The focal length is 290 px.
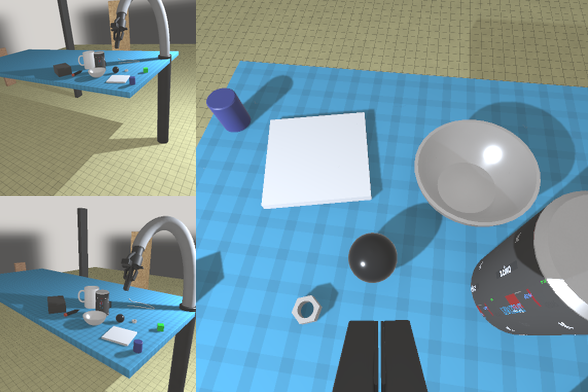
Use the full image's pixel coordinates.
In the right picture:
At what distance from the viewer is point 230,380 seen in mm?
208

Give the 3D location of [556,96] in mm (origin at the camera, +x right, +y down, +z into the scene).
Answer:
(188, -115, 338)

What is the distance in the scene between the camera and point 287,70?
0.353 m

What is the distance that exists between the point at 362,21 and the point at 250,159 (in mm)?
1518

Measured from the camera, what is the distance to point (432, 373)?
0.214 metres

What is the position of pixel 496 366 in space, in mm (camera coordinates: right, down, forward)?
(77, 128, 217)

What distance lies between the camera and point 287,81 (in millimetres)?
344

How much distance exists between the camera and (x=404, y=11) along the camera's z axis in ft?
5.114

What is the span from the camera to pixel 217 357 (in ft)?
0.702

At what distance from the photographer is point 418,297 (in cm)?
23.7

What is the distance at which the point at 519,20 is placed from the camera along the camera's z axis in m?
1.532

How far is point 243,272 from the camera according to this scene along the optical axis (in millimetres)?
242

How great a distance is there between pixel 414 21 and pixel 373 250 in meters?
1.626

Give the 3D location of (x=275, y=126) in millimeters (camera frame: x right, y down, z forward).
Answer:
(-128, -74, 303)
